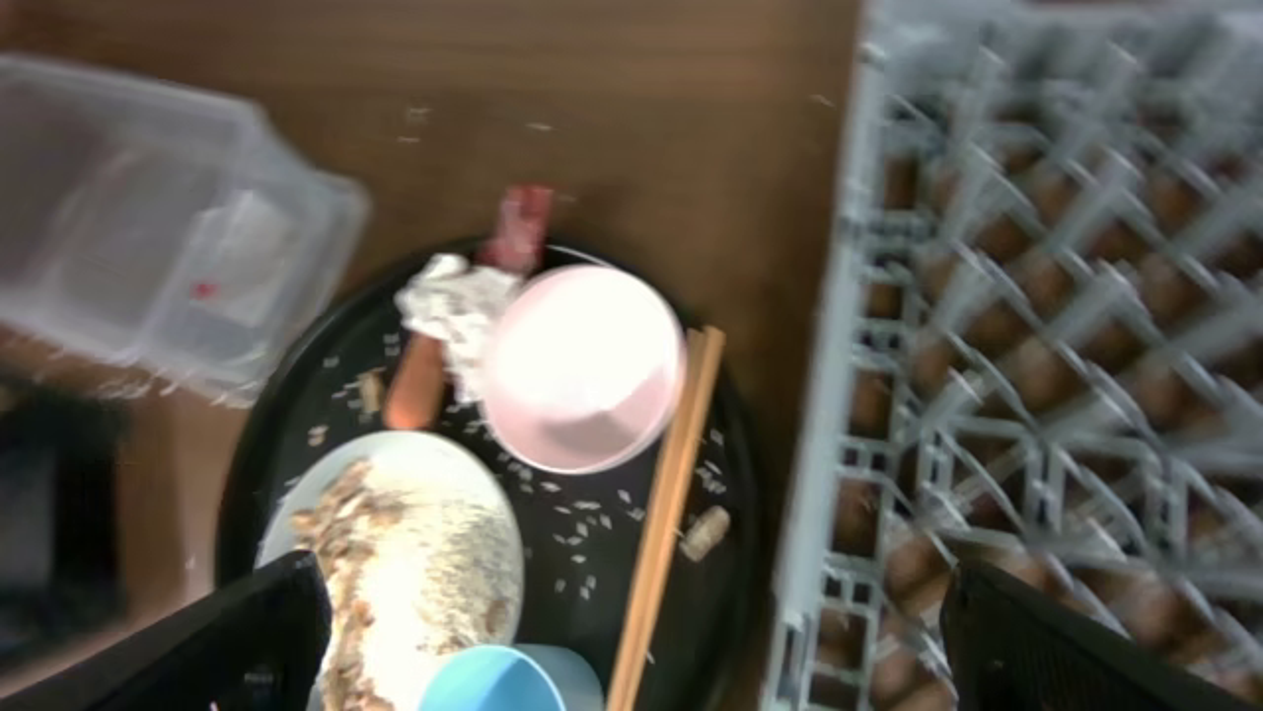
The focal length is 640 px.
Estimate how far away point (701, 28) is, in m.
0.472
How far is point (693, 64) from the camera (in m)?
0.465
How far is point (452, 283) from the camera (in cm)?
40.6
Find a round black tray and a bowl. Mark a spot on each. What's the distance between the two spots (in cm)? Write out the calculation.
Round black tray: pixel (577, 512), depth ≈ 38.4 cm
Bowl: pixel (585, 346), depth ≈ 40.6 cm
Gap across the image ≈ 10.0 cm
Depth gap = 40.6 − 38.4 = 2.2 cm
Total distance = √(gap across the image² + depth gap²) = √(10.0² + 2.2²) = 10.2 cm
